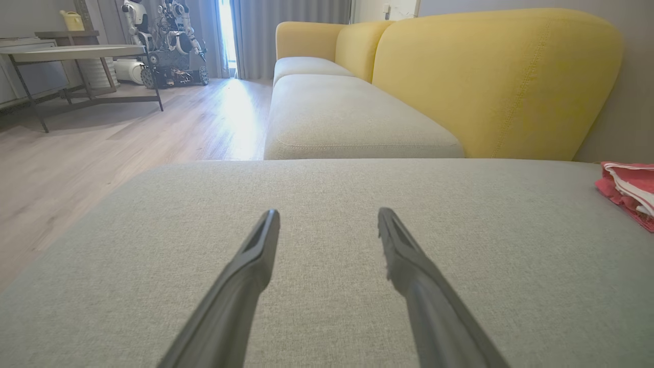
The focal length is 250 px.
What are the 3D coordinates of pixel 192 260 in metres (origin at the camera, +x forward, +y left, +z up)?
(0.247, 0.134, -0.066)

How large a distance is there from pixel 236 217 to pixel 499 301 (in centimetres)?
28.6

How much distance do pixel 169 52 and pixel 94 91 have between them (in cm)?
86.9

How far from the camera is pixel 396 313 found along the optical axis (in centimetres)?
20.9

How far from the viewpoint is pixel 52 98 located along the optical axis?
75.07 inches

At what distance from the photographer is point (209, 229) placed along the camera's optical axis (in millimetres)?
286

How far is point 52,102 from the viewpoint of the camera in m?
1.932

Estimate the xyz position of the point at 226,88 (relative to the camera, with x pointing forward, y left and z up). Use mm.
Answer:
(2845, 1147, 1226)

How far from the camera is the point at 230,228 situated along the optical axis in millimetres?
287

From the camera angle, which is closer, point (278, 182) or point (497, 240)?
point (497, 240)

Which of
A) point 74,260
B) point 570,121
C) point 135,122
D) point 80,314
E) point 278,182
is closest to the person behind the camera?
point 80,314

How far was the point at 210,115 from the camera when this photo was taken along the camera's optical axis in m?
1.931

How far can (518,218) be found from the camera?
31.6cm

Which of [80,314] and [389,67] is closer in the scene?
[80,314]

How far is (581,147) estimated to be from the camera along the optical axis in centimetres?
70.6

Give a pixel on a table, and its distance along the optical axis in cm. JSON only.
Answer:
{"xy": [76, 55], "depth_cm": 141.6}

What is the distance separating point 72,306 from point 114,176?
3.871ft

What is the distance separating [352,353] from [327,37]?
114.42 inches
